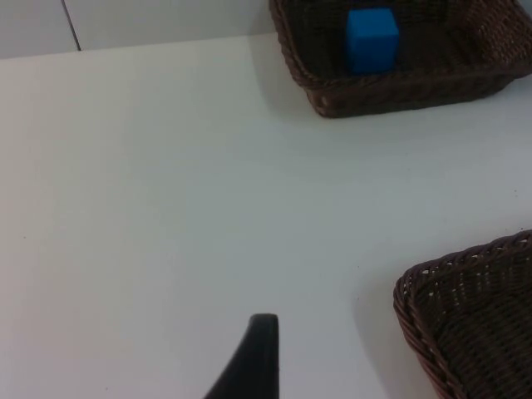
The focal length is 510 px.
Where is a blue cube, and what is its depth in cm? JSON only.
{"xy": [371, 32], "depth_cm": 56.8}
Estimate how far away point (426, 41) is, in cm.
65.4
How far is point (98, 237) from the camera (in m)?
0.493
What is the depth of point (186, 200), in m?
0.520
